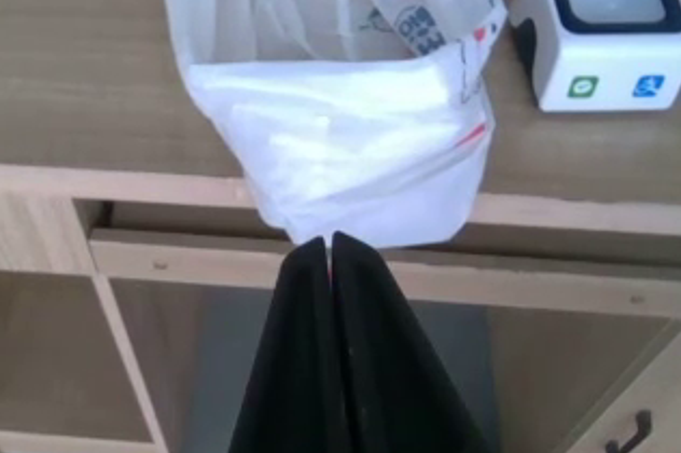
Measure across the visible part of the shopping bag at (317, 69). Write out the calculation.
Physical size ≈ 16.7 cm
Edges: (177, 69), (483, 69)
Size in pixels = 483 - 177 = 306 px
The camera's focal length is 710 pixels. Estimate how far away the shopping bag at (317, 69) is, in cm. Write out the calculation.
Distance = focal length * physical size / size in pixels = 710 * 16.7 / 306 = 38.7 cm
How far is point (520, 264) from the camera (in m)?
0.506
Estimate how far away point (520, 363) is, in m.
0.965
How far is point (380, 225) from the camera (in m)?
0.393
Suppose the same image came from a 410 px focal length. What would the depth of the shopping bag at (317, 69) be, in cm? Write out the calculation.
Distance = focal length * physical size / size in pixels = 410 * 16.7 / 306 = 22.4 cm
